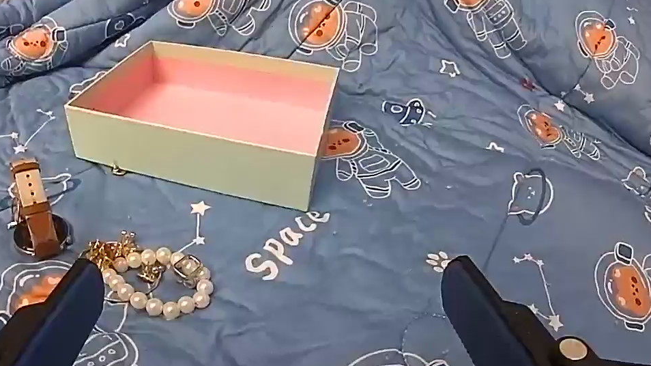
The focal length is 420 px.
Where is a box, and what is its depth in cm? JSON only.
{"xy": [226, 121], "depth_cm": 39.0}
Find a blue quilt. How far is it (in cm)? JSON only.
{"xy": [541, 119], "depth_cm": 42.7}
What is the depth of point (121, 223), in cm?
27.0
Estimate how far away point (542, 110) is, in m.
0.44
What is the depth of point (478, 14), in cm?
45.2
